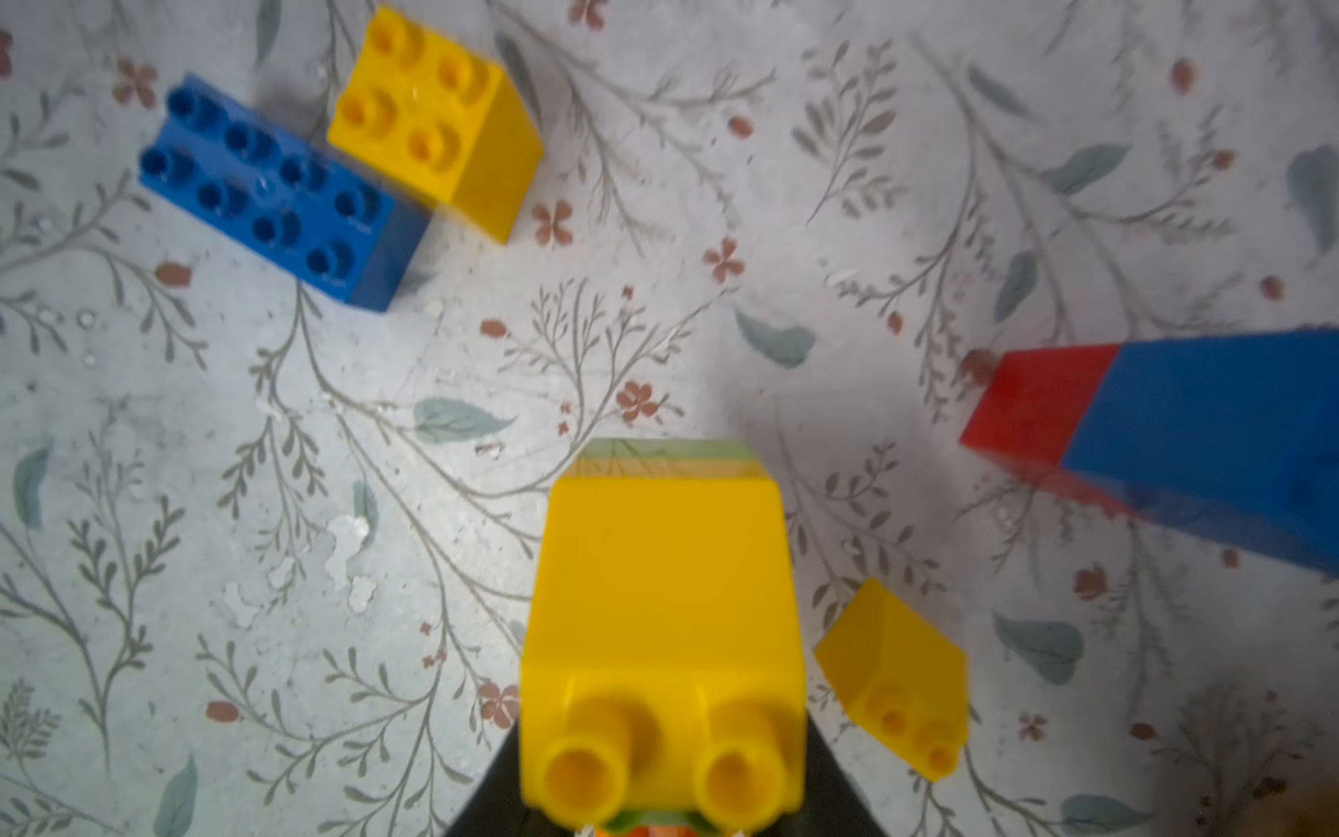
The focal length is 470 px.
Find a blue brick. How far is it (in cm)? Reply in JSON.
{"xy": [225, 164], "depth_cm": 12.9}
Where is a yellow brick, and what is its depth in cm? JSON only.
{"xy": [429, 120], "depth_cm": 10.9}
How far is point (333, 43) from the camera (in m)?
0.145
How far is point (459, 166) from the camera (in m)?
0.110
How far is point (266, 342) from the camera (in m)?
0.148
